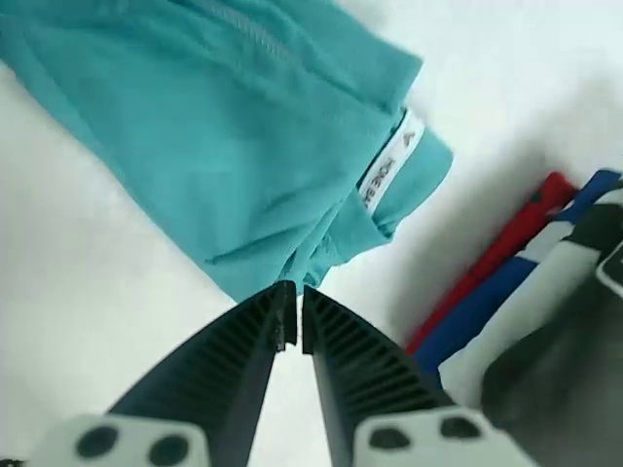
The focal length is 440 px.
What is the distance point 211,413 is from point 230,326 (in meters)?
0.03

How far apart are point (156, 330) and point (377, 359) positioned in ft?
0.48

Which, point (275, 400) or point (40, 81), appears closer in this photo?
point (40, 81)

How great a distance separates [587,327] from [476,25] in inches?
4.97

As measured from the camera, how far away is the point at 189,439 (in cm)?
7.1

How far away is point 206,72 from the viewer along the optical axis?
0.590 ft

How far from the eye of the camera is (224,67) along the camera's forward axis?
0.18 m

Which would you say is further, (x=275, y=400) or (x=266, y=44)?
(x=275, y=400)

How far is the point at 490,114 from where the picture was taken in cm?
19.4

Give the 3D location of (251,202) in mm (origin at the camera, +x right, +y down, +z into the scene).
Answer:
(-30, -14, 193)

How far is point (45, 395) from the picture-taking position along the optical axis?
0.704 feet

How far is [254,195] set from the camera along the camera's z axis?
0.632 ft

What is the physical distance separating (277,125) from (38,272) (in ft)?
0.42

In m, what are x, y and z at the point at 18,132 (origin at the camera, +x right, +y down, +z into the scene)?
(-0.125, -0.042, 0.181)

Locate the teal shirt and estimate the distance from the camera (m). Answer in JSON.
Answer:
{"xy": [225, 135], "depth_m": 0.186}

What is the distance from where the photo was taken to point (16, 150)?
18.3 cm

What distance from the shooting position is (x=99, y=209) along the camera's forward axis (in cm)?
19.2

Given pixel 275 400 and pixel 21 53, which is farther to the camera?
pixel 275 400
